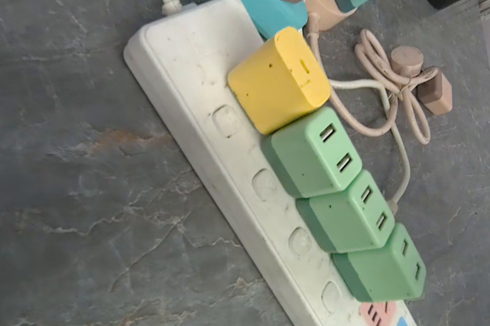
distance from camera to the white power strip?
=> 19.2 cm.
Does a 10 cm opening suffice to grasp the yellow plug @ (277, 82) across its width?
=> Yes.
